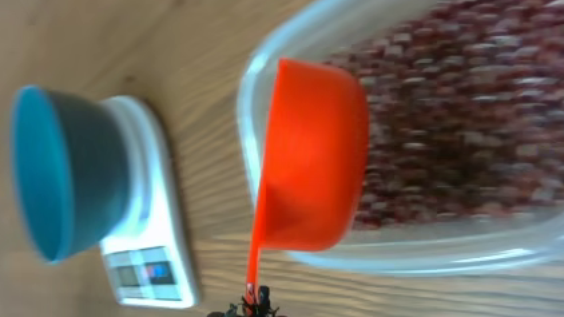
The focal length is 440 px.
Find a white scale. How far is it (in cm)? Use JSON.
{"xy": [146, 248], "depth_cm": 43.2}
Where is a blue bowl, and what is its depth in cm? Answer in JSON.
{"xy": [71, 173], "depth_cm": 34.4}
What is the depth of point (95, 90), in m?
0.536
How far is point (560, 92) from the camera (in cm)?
15.5
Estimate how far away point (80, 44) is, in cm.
55.7
